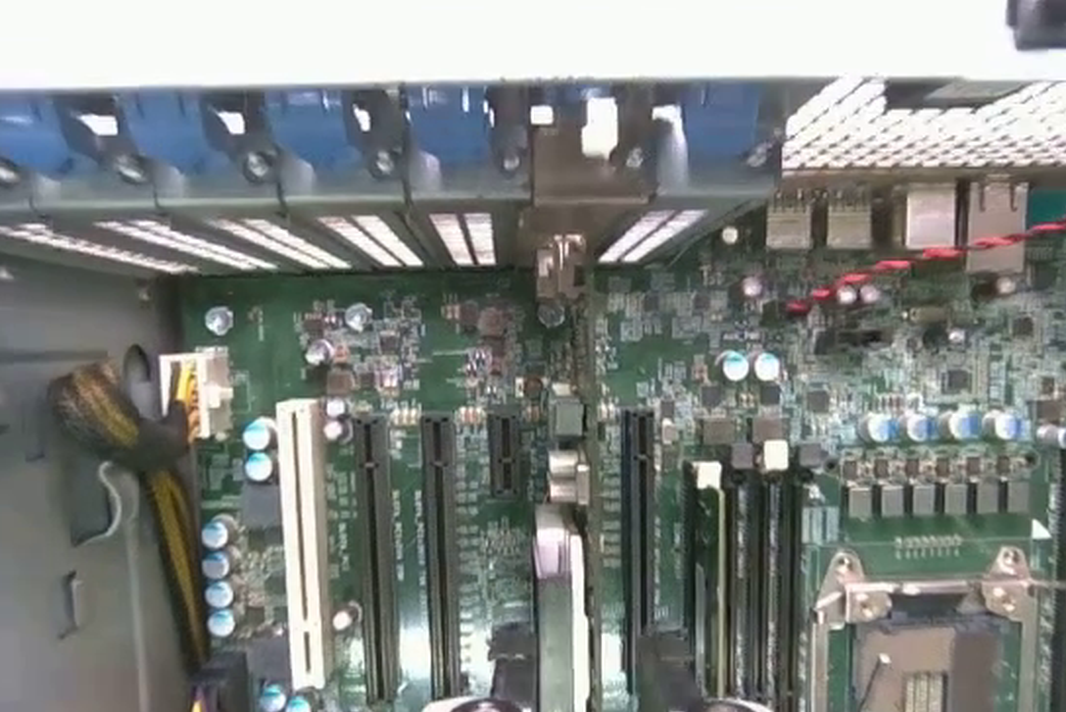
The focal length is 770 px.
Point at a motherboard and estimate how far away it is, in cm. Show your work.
Location: (810, 491)
Opposite edges: (208, 575), (1060, 505)
Size in the image = sqrt((1060 - 208)**2 + (575 - 505)**2) = 855 px
Physical size ~ 27.0 cm
Depth = focal length * physical size / size in the image = 770 * 27.0 / 855 = 24.3 cm
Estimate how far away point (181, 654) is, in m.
0.236
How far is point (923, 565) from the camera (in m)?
0.249
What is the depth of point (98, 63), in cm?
8.3
